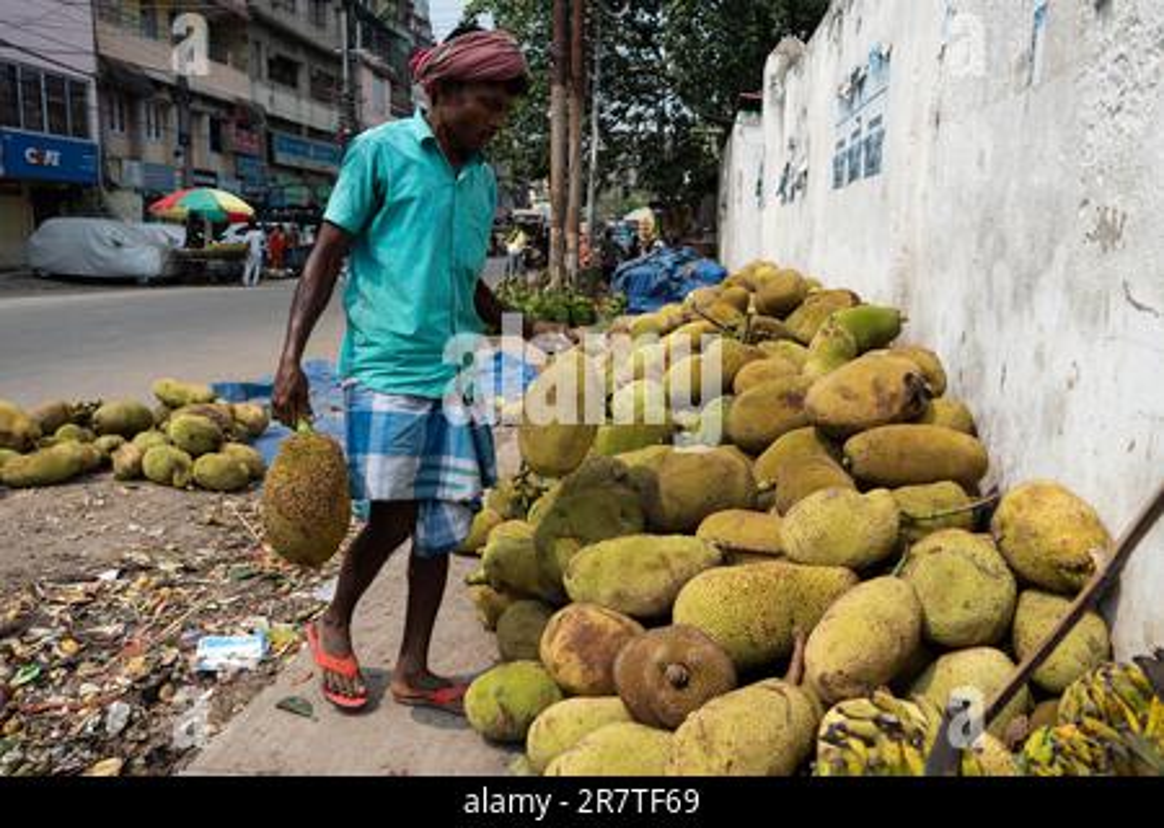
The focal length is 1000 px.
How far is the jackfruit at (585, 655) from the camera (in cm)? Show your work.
Edges: (606, 608), (565, 693)
True size ~ 21.8 cm
Size in pixels = sqrt((606 - 565)**2 + (693 - 608)**2) = 94 px
Depth = focal length * true size / size in pixels = 1000 * 21.8 / 94 = 231.9 cm
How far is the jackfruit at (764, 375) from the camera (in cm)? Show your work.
Edges: (732, 388), (799, 367)
True size ~ 26.6 cm
Size in pixels = sqrt((799 - 732)**2 + (388 - 367)**2) = 70 px
Depth = focal length * true size / size in pixels = 1000 * 26.6 / 70 = 380.0 cm
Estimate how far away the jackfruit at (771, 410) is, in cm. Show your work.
Edges: (725, 431), (807, 390)
True size ~ 30.9 cm
Size in pixels = sqrt((807 - 725)**2 + (431 - 390)**2) = 92 px
Depth = focal length * true size / size in pixels = 1000 * 30.9 / 92 = 335.9 cm
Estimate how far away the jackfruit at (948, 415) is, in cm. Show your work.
Edges: (920, 421), (976, 434)
True size ~ 17.8 cm
Size in pixels = sqrt((976 - 920)**2 + (434 - 421)**2) = 57 px
Depth = focal length * true size / size in pixels = 1000 * 17.8 / 57 = 312.3 cm
